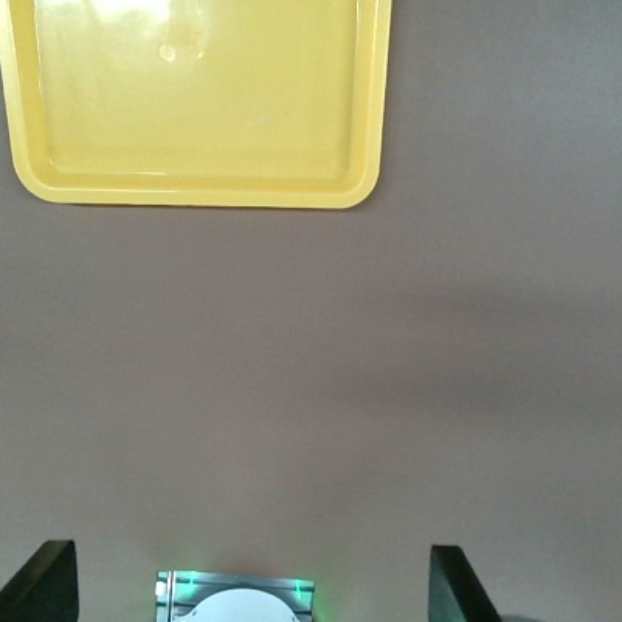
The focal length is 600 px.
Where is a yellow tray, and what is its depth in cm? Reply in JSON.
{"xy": [193, 103], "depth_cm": 55.3}
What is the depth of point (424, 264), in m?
0.61
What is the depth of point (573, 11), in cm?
53.8
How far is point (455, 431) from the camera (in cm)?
68.5
